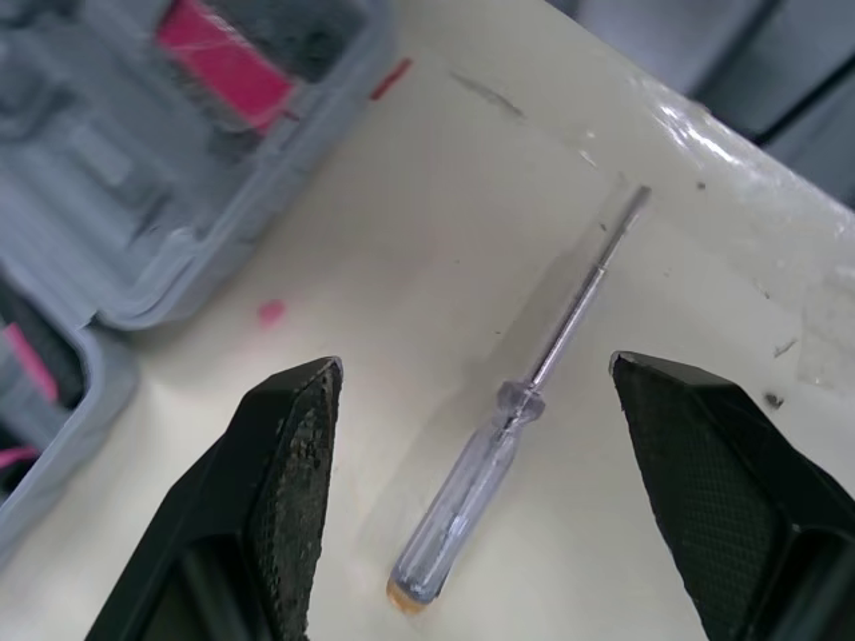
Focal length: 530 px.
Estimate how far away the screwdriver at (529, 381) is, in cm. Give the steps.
Real size ≈ 14.0 cm
Opposite edges: (400, 608), (640, 187)
Apparent size = sqrt((640 - 400)^2 + (608 - 187)^2) = 485 px
Depth = focal length * real size / apparent size = 530 * 14.0 / 485 = 15.3 cm
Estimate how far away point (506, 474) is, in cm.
14.7
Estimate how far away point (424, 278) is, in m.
0.15
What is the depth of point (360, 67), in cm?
14.6
